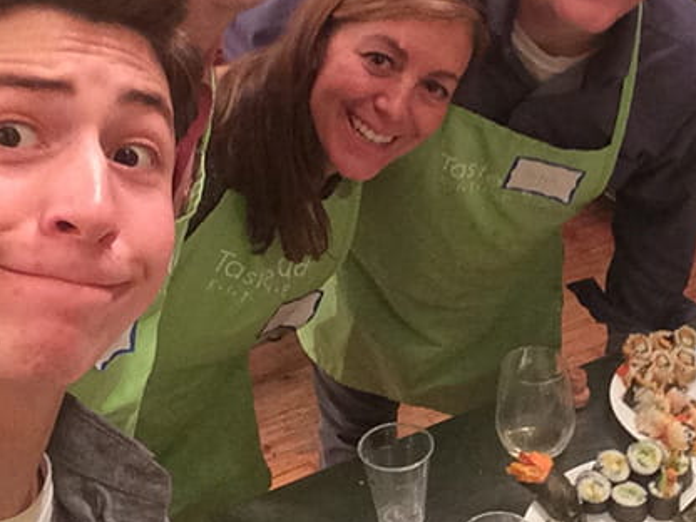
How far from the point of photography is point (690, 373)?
4.69ft

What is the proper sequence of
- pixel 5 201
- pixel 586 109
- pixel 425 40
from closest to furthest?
pixel 5 201
pixel 425 40
pixel 586 109

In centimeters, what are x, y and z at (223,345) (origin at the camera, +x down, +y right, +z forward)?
(11, -17, 151)

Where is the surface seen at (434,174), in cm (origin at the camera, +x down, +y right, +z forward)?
(-13, 13, 159)

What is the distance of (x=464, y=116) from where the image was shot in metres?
1.55

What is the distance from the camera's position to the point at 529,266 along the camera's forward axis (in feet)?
5.88

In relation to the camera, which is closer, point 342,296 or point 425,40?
point 425,40

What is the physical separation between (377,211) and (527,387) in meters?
0.49

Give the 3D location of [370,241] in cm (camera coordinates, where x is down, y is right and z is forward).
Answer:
(-3, 4, 174)

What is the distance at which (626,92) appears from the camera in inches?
62.2

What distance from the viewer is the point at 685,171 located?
1717mm

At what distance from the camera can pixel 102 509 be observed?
98cm

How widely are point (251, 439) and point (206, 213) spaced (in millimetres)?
429

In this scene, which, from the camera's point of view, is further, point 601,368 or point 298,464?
point 298,464

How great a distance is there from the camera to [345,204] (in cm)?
152

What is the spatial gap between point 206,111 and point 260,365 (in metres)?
1.82

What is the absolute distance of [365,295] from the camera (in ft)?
6.01

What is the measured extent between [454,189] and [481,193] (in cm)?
4

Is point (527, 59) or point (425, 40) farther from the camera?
point (527, 59)

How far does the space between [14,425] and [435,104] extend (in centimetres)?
73

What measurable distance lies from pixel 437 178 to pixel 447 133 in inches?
2.8

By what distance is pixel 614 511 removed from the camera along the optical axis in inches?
49.0

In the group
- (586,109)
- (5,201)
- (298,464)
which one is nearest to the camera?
(5,201)
